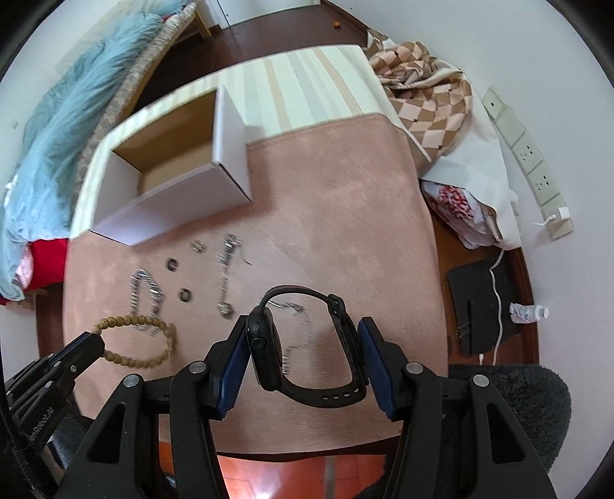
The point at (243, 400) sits 18 cm from the camera.
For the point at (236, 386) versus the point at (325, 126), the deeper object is the point at (325, 126).
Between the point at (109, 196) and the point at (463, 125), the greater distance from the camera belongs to the point at (463, 125).
